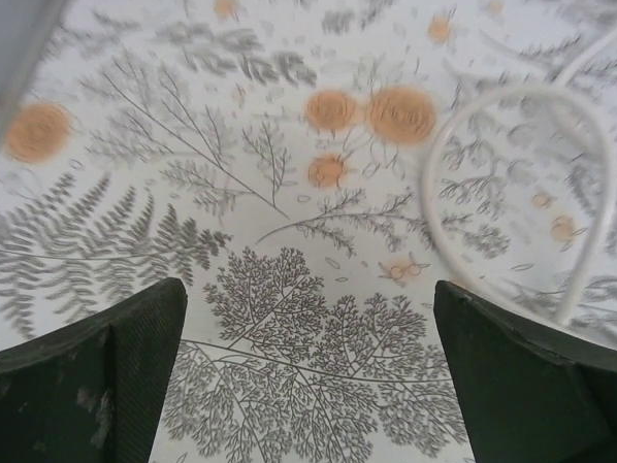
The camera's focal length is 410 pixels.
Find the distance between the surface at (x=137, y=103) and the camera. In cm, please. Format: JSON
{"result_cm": 24.5}
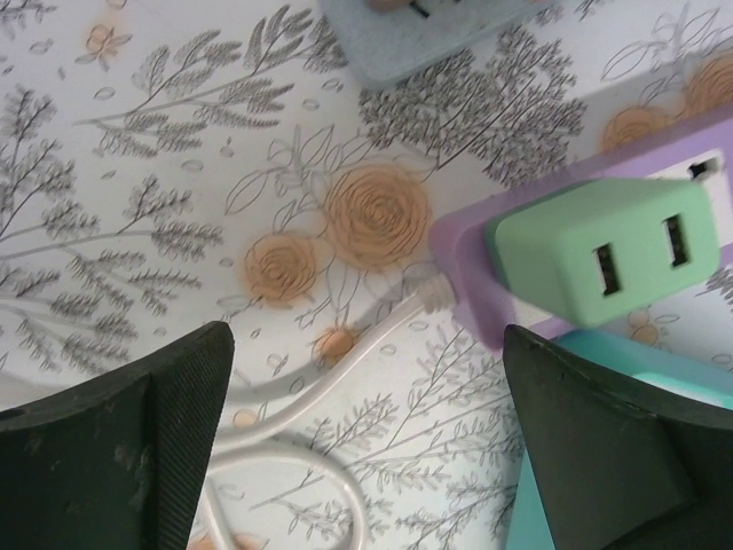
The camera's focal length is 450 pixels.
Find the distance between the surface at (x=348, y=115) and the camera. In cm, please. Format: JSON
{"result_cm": 16.4}
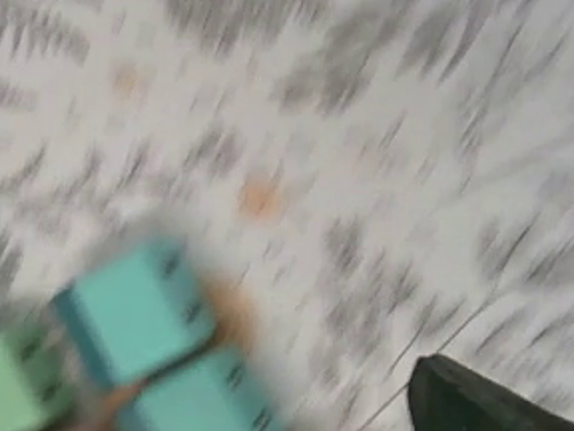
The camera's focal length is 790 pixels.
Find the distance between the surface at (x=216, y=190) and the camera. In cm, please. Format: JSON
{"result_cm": 27.9}
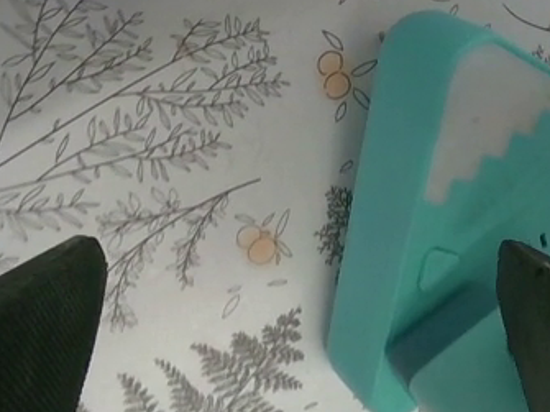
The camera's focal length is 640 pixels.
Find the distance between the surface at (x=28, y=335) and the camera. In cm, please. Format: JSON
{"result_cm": 11.1}
